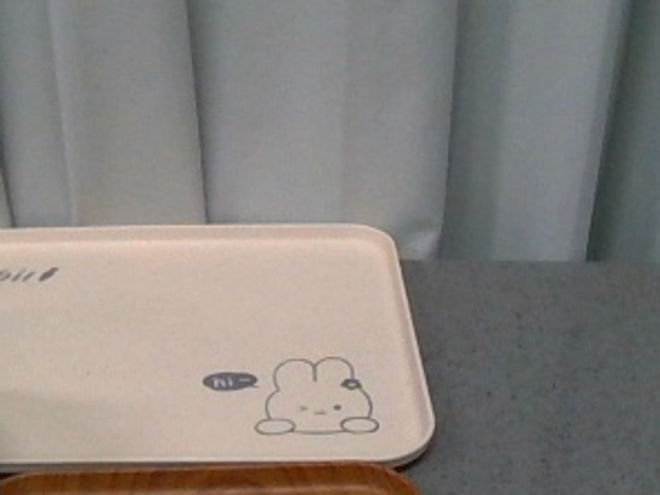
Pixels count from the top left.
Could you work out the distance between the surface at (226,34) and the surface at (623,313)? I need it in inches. 12.7 inches
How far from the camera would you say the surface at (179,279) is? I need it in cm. 61.8 centimetres
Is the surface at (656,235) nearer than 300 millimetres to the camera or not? no
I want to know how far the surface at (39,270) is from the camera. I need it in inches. 24.6 inches
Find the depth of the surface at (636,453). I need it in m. 0.474 metres
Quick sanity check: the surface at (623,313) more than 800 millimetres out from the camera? no
